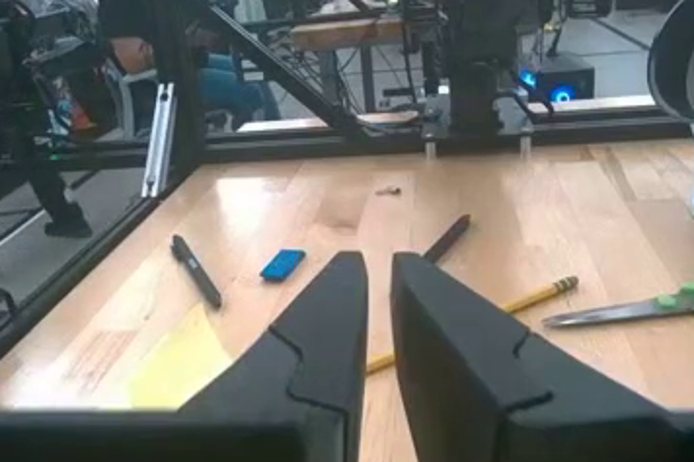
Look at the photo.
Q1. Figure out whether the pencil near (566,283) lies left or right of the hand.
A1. right

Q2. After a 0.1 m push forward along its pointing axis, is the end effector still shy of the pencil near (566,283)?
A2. yes

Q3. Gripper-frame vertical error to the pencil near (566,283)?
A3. 0.167 m down

